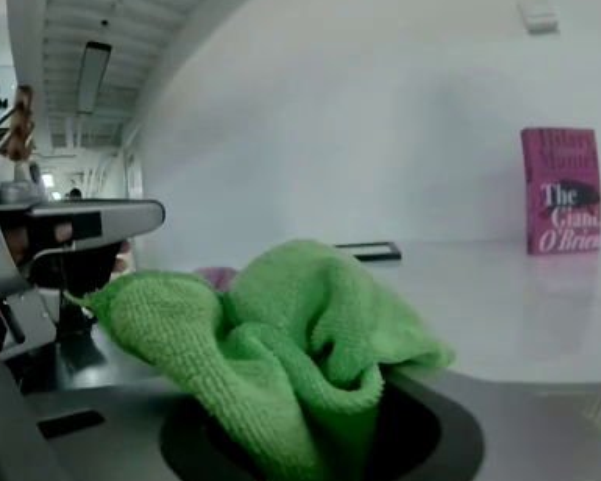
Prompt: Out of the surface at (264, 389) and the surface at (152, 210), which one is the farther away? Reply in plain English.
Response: The surface at (152, 210) is further away.

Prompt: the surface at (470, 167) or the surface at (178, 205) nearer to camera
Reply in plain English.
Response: The nearer one is the surface at (470, 167).

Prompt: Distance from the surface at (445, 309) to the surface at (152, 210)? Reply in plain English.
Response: I get 274 mm.

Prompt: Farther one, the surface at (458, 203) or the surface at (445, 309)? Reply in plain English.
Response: That's the surface at (458, 203).

